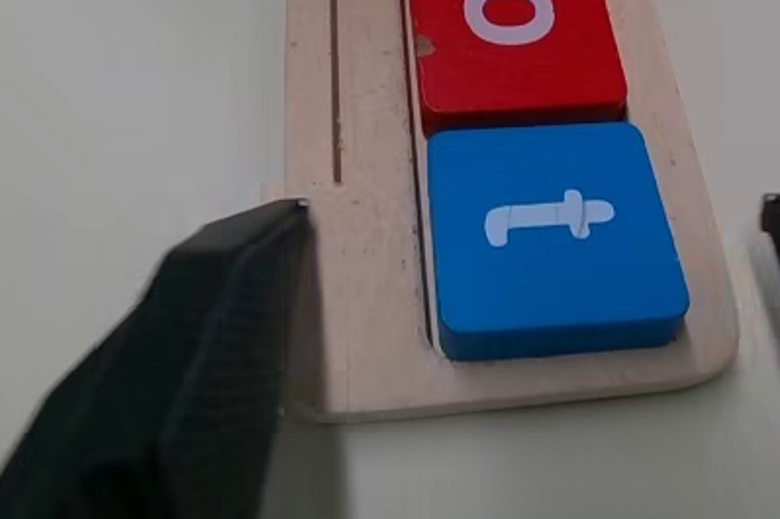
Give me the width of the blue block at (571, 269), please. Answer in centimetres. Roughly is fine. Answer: 3 cm.
